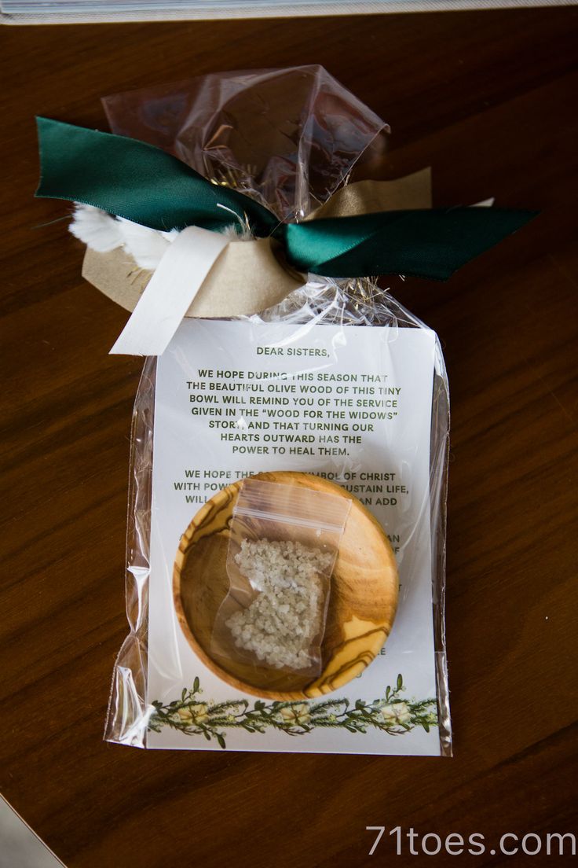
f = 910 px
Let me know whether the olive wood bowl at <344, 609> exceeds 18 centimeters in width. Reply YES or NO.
NO
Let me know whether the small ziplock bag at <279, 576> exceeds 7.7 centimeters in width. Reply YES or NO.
NO
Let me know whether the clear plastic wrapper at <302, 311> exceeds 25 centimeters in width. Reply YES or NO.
NO
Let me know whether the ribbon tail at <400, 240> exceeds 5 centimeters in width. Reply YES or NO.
NO
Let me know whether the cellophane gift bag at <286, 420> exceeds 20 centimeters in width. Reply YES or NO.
NO
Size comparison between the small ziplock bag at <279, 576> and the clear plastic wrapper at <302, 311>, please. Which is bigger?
The clear plastic wrapper
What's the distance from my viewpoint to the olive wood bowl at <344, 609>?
About 31.5 centimeters
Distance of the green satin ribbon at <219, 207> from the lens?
About 30.9 centimeters
